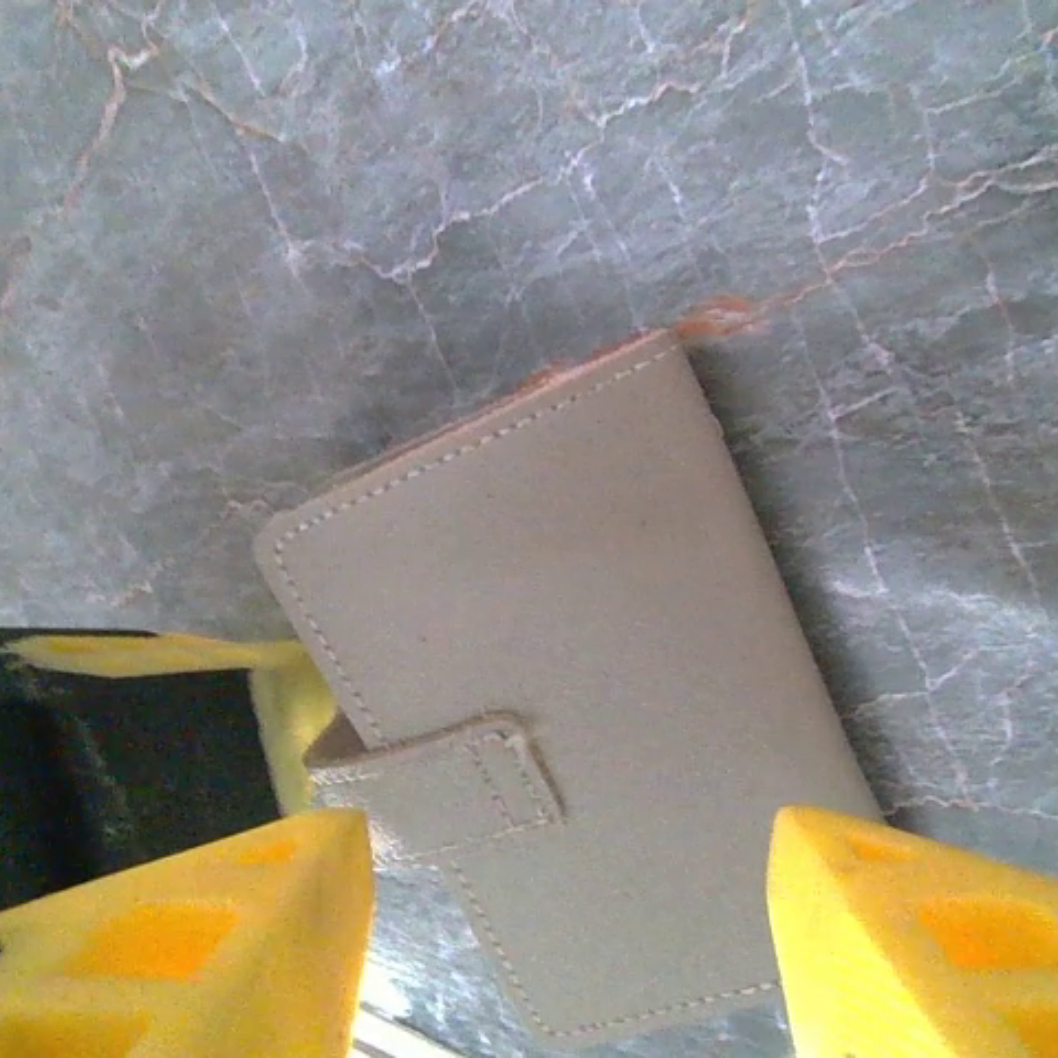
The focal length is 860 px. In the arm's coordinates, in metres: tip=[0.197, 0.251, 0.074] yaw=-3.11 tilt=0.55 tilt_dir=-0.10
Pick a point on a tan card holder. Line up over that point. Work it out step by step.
Tan card holder: pixel (580, 640)
Going straight down, the gripper lands at: (724, 662)
Offset right in the picture ≈ -0.020 m
Offset up in the picture ≈ 0.002 m
Picture right, in the arm's axes = (cos(yaw), sin(yaw)) = (cos(-3.11), sin(-3.11)) = (-1.000, -0.032)
Picture up, in the arm's axes = (-sin(yaw), cos(yaw)) = (0.032, -1.000)
Move = offset right · picture right + offset up · picture up = -0.020 · (-1.000, -0.032) + 0.002 · (0.032, -1.000) = (0.020, -0.001) m
Target = tip + move = (0.197, 0.251) + (0.020, -0.001) = (0.217, 0.250) m
Distance to move = √(0.020² + (-0.001)²) = 0.02002 m
Lined up to begin with (within 0.02 m)? 0.02002 ≥ 0.02, so no
